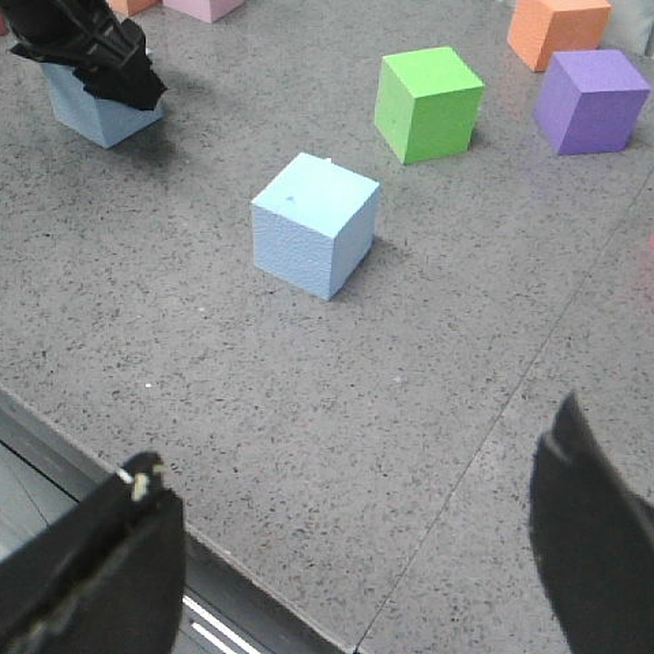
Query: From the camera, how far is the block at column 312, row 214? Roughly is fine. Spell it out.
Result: Forty-one centimetres.
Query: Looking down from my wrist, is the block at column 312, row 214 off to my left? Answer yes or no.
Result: Yes.
